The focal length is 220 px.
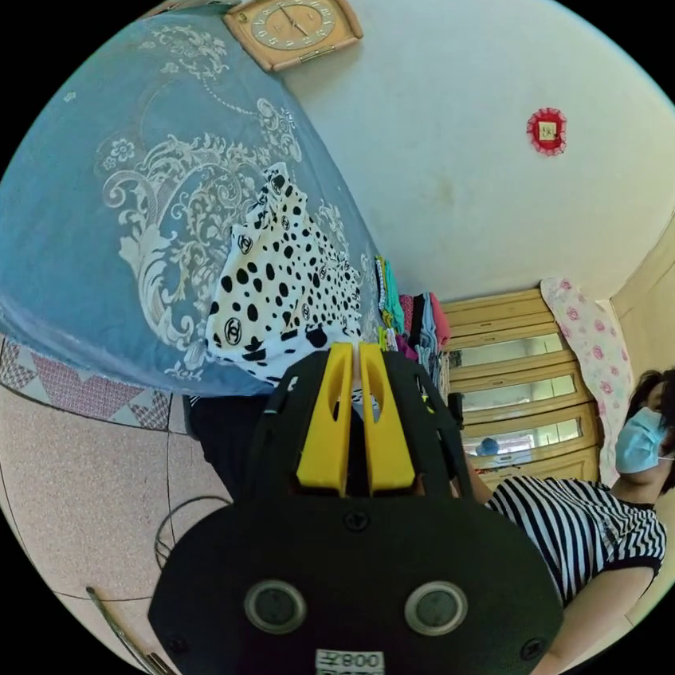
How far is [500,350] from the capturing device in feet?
6.37

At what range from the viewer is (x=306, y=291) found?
2.017 ft

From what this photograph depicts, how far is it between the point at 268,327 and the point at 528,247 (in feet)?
7.32

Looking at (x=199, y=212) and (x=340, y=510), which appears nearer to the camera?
(x=340, y=510)

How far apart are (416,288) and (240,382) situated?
2129 millimetres

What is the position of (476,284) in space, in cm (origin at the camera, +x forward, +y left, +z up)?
(204.3, -146.2, 58.9)

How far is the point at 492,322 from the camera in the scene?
2019 mm

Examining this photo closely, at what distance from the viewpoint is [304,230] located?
2.123ft

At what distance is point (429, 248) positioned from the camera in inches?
65.53

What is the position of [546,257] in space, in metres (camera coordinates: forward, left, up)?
(1.486, -1.994, 0.822)

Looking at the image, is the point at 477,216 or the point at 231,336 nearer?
the point at 231,336

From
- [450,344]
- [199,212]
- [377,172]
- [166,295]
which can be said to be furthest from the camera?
[450,344]

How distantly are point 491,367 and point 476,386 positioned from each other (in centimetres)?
25.2

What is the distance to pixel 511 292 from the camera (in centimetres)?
206.5

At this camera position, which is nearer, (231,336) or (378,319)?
(231,336)

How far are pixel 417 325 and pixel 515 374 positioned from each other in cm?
119.4

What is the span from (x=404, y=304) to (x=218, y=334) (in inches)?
69.52

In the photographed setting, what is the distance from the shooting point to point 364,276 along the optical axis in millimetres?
1235

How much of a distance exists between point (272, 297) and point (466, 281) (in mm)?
2183

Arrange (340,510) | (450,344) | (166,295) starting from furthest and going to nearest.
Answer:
(450,344) > (166,295) > (340,510)

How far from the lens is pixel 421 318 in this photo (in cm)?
182.2

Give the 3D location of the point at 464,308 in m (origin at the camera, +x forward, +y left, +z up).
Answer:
(2.234, -1.407, 0.348)

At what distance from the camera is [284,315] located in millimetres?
501
